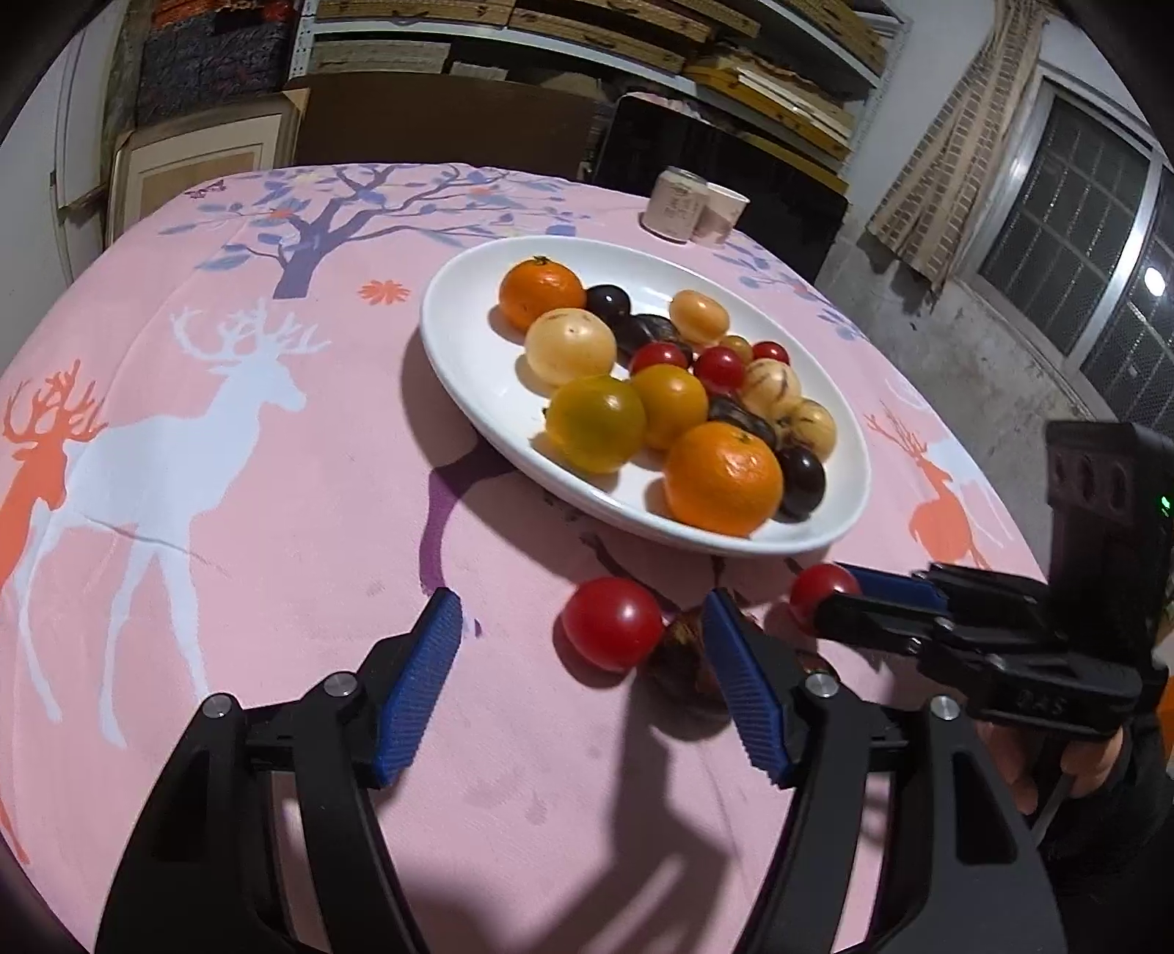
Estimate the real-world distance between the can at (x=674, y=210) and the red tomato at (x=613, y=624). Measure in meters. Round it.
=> 0.51 m
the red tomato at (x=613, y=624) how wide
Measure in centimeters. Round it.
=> 3 cm
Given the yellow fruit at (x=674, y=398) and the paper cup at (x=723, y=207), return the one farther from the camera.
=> the paper cup
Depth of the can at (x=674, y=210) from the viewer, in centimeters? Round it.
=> 47 cm
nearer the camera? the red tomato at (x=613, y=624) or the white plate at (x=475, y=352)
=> the red tomato
